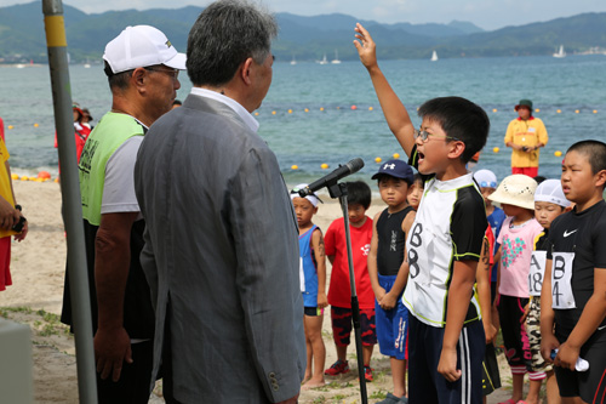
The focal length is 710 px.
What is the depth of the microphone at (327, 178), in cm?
348.0
